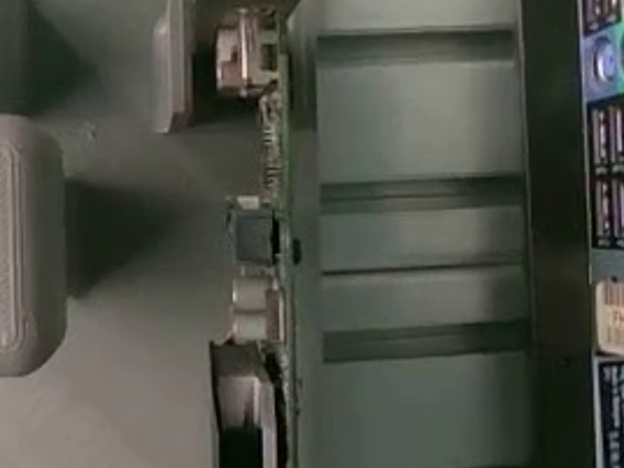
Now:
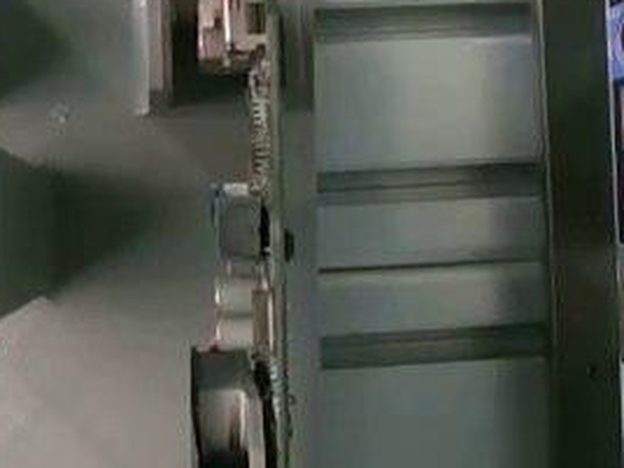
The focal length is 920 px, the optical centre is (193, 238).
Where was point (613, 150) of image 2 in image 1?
[586, 165]
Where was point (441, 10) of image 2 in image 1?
[432, 37]
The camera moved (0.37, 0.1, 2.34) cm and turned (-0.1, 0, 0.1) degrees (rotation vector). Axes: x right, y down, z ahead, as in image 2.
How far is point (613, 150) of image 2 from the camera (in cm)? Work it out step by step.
In image 1: (586, 165)
Lens distortion: small
Without the rotation = (586, 165) rotated by (0.1, 0, -0.1) degrees = (586, 163)
Disparity in x = 586 - 613 = -27 px
Pixels from centre = 586 - 193 = 393 px
Depth = (focal length * move right - pixels from centre * move ahead) / disparity = (920 * 0.37 - 393 * 2.34) / (-27) = (340.4 - 919.62) / (-27) = -579.22 / (-27) = 21.5 cm
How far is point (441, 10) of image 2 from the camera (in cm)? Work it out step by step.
In image 1: (432, 37)
Lens distortion: small
Without the rotation = (432, 37) rotated by (0.1, 0, -0.1) degrees = (432, 35)
Disparity in y = 35 - 10 = 25 px
Pixels from centre = 35 - 238 = -203 px
Depth = (focal length * move down - pixels from centre * move ahead) / disparity = (920 * 0.1 - (-203) * 2.34) / 25 = (92 - (-475.02)) / 25 = 567.02 / 25 = 22.7 cm
